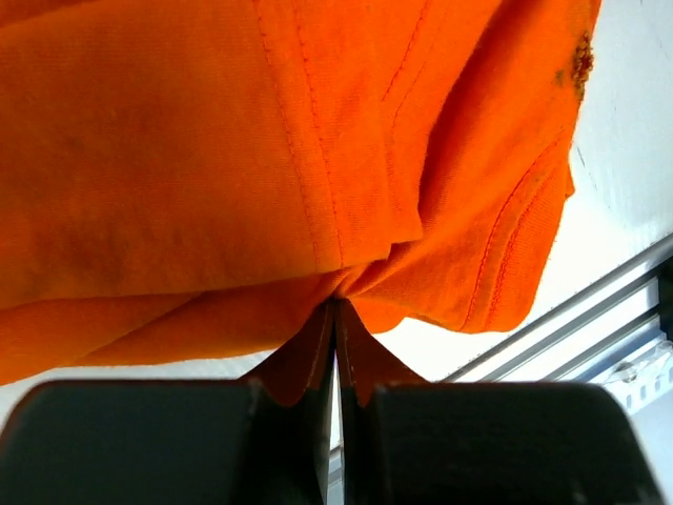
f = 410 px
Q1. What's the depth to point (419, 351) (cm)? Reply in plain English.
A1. In camera coordinates, point (419, 351) has a depth of 19.2 centimeters.

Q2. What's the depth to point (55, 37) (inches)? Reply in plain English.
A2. Relative to the camera, point (55, 37) sits at a depth of 3.8 inches.

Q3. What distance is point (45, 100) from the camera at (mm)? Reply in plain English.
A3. Point (45, 100) is at a depth of 102 millimeters.

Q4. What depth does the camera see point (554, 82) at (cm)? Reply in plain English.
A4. Point (554, 82) has a depth from the camera of 13.2 centimeters.

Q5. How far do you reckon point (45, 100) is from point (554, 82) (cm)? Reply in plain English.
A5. Measured in 3D, the distance from point (45, 100) to point (554, 82) is 14.7 centimeters.

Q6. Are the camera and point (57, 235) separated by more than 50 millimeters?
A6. yes

